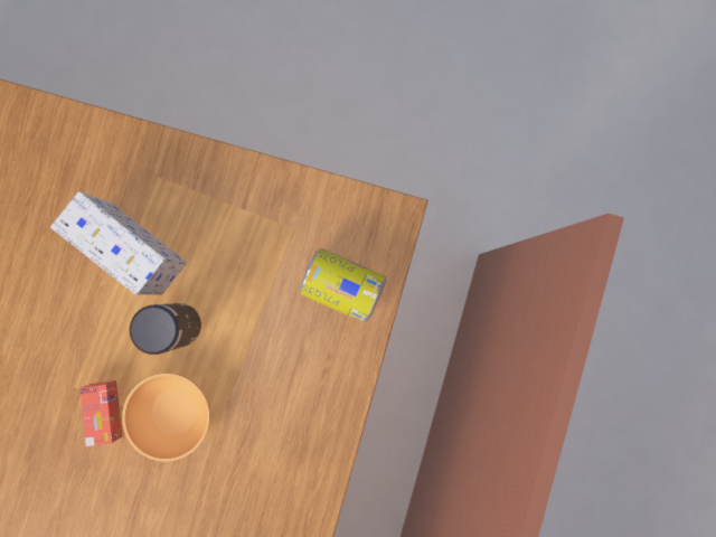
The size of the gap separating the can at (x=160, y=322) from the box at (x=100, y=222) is 20 mm.
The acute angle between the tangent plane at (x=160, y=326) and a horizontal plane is 0 degrees.
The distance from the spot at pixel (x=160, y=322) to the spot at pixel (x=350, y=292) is 257 mm.
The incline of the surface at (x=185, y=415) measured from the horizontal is 0 degrees.
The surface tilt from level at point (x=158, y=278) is 90 degrees.
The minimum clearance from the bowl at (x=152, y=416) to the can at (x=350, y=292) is 198 mm.
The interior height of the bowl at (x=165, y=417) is 41 mm.
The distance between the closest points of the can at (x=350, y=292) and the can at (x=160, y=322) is 158 mm.
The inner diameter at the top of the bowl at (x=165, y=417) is 117 mm.
